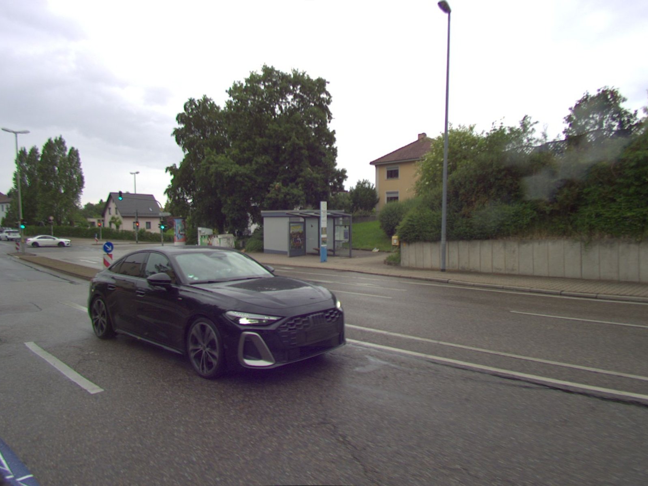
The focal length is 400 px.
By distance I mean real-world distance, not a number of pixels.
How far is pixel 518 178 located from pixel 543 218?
5.96ft

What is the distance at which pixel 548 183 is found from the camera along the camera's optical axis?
549 inches

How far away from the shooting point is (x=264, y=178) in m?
37.4

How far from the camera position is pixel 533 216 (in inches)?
573

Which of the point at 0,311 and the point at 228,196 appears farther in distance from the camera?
the point at 228,196

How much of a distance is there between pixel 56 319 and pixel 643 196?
50.7 ft

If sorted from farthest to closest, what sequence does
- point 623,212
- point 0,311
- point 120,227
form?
1. point 120,227
2. point 623,212
3. point 0,311

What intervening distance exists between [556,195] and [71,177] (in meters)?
76.6

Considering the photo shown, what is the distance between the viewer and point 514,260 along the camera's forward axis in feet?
48.7

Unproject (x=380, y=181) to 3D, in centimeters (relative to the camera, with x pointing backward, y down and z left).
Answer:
(-4838, -715, -677)

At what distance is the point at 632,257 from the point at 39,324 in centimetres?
1527

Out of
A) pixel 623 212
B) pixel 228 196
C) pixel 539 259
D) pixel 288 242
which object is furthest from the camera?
pixel 228 196

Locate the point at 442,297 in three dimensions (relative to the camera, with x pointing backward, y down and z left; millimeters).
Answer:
(-11538, 1492, -3333)

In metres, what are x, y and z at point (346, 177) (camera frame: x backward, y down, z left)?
(-36.16, -5.65, -2.00)

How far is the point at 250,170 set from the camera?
1487 inches

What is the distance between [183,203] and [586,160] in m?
43.0

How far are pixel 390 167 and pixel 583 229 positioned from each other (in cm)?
3459

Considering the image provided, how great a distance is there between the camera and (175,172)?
47.1 m

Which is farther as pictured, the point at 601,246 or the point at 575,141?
the point at 575,141

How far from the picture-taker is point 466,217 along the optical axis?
16448mm

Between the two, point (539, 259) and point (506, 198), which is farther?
point (506, 198)

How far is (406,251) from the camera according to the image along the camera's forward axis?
19.4m

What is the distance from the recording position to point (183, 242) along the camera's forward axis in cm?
4480
